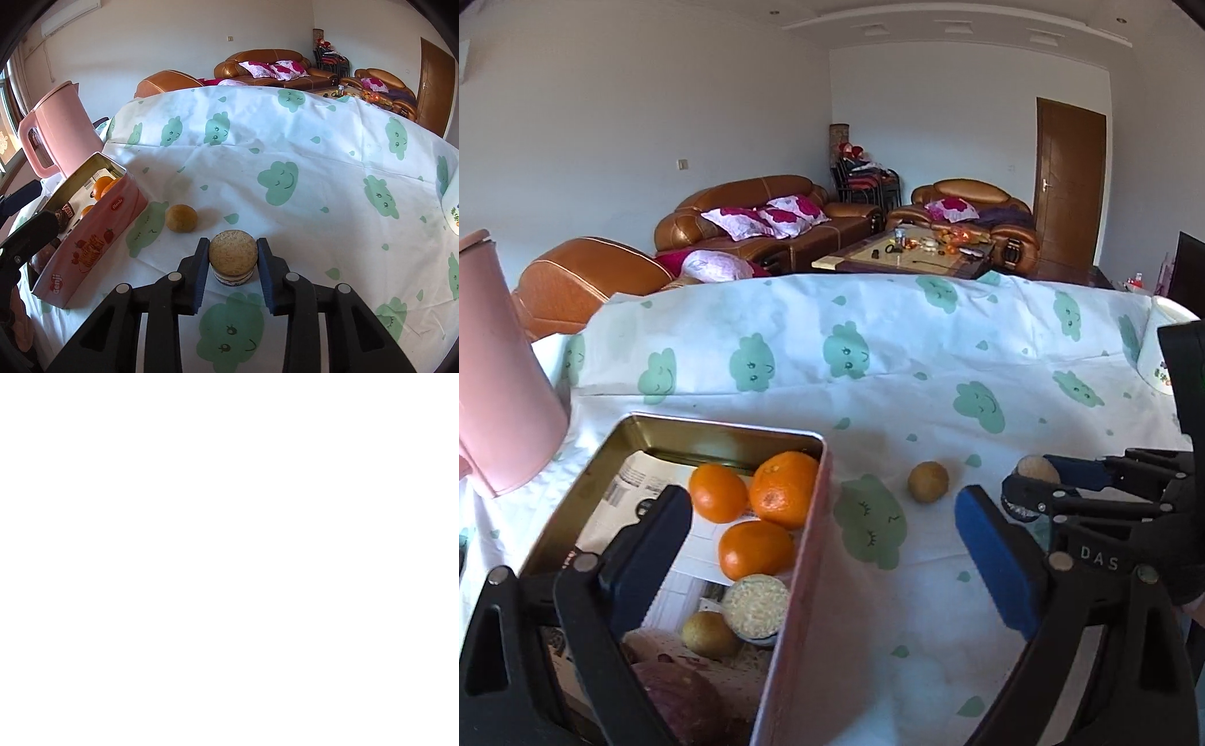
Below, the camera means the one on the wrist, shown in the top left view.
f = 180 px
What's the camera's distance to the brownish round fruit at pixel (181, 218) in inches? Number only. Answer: 5.9
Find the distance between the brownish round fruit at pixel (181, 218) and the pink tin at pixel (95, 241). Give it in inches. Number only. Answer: 4.1
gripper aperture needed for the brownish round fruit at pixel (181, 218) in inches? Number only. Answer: 1.2
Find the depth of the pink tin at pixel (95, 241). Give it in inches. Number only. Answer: 5.5
